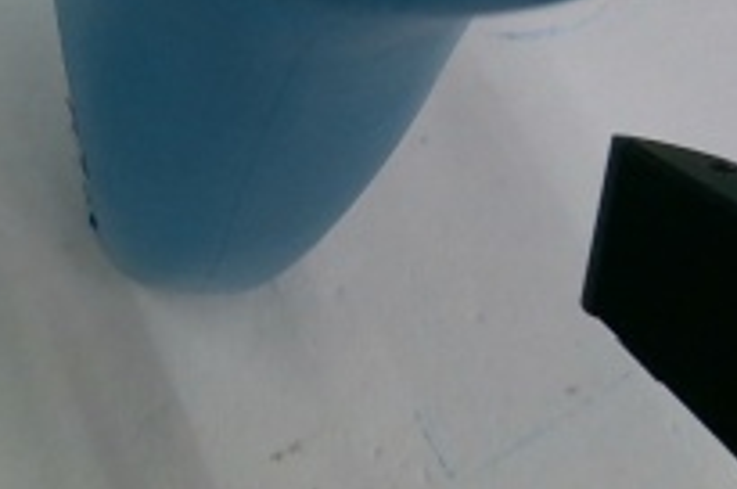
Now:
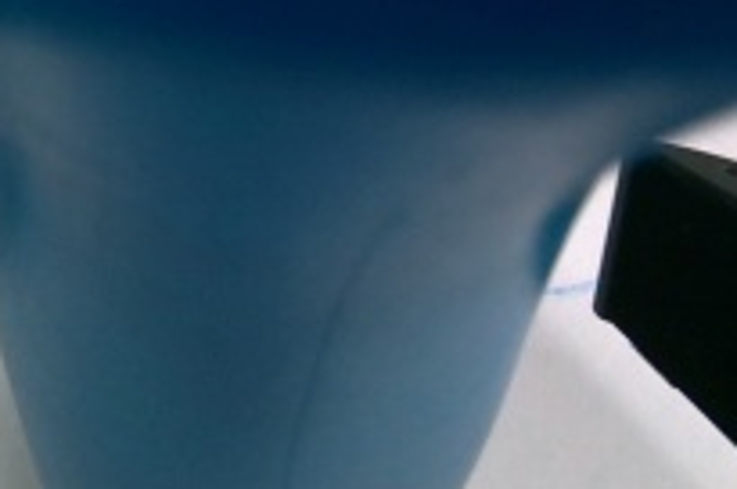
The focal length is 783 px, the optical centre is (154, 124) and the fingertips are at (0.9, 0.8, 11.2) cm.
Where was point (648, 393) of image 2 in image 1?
[553, 127]
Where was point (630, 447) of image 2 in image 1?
[524, 165]
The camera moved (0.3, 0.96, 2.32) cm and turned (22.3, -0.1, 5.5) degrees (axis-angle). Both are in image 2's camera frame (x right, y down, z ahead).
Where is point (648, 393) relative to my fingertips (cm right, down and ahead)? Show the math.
In image 1: (553, 127)
Lens distortion: small
Corrected for the turn = (553, 127) rotated by (-22.3, 0.1, -5.5) degrees = (597, 405)
Shift in x = 597 - 648 = -51 px
Pixels from centre = 597 - 154 = 443 px
Depth = (focal length · move right - pixels from centre · move ahead) / shift = (783 · 0.3 - 443 · 2.32) / (-51) = (234.9 - 1027.76) / (-51) = -792.86 / (-51) = 15.5 cm
Right of the camera ≈ 9.9 cm
Down from the camera ≈ 5.4 cm
From the fingertips = (right, down, depth) - fingertips = (9.9, 5.4, 15.5) - (0.9, 0.8, 11.2) = (9.0, 4.6, 4.3) cm
Would the fingertips close on that exact spot? no
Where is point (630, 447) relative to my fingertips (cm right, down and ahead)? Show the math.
In image 1: (524, 165)
Lens distortion: small
Corrected for the turn = (524, 165) rotated by (-22.3, 0.1, -5.5) degrees = (579, 452)
Shift in x = 579 - 630 = -51 px
Pixels from centre = 579 - 154 = 425 px
Depth = (focal length · move right - pixels from centre · move ahead) / shift = (783 · 0.3 - 425 · 2.32) / (-51) = (234.9 - 986) / (-51) = -751.1 / (-51) = 14.7 cm
Right of the camera = (x - centre x) · depth / focal length = (630 - 154) · 14.7 / 783 = 8.9 cm
Down from the camera = (y - centre y) · depth / focal length = (447 - 124) · 14.7 / 783 = 6.1 cm
From the fingertips = (right, down, depth) - fingertips = (8.9, 6.1, 14.7) - (0.9, 0.8, 11.2) = (8.0, 5.3, 3.5) cm
Would the fingertips close on that exact spot? no
